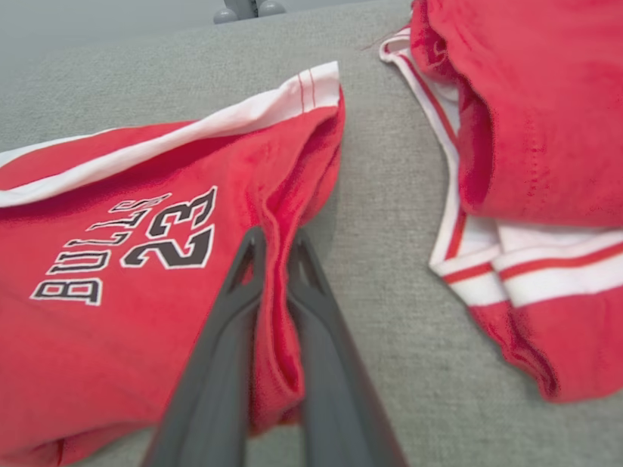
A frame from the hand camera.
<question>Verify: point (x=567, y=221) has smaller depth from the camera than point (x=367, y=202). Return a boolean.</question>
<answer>True</answer>
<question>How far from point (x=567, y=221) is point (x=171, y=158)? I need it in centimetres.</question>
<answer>14.7cm.</answer>
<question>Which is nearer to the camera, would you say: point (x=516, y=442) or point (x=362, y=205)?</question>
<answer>Point (x=516, y=442).</answer>
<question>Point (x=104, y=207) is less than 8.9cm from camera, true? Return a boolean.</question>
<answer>False</answer>
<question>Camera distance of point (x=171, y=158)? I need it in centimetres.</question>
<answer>15.5cm.</answer>
